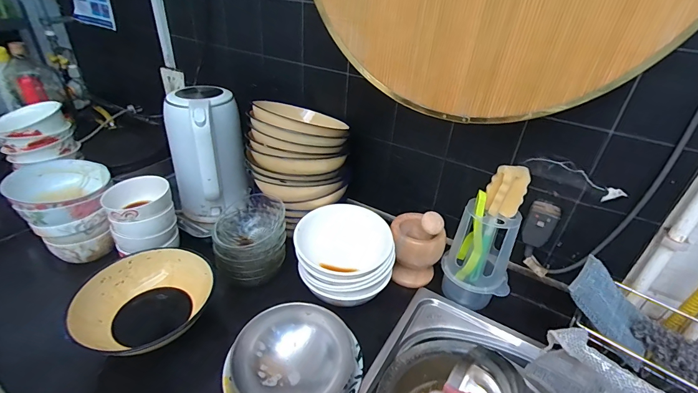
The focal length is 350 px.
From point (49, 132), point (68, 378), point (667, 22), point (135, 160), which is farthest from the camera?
point (135, 160)

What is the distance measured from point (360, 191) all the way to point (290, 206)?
0.493ft

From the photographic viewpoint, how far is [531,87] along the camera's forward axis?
1.394 feet

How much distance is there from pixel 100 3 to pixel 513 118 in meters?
1.18

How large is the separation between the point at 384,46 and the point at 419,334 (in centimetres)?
44.9

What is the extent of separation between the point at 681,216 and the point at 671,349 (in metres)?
0.18

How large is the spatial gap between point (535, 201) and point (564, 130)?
0.387ft

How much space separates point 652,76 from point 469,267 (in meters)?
0.36

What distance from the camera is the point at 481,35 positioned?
0.41m

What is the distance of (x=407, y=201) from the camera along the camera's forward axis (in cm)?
69.3

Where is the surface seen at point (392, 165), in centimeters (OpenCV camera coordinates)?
(8.4, -6.0, 67.6)

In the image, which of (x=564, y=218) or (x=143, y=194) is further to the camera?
(x=143, y=194)

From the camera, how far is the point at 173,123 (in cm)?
71.3

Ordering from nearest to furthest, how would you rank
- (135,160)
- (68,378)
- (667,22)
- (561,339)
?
(667,22) < (561,339) < (68,378) < (135,160)

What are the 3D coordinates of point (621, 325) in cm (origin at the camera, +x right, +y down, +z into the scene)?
(33.9, 16.0, 43.5)

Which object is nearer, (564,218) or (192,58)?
(564,218)

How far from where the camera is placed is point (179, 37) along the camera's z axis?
904mm

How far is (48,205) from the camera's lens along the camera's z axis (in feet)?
1.80

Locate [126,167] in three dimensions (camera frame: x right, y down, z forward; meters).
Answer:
(-0.538, -0.070, 0.845)

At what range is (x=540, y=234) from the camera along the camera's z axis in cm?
56.1

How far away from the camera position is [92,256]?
63.5 centimetres

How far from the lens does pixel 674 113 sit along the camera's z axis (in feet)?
1.47

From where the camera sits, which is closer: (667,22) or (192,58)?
(667,22)
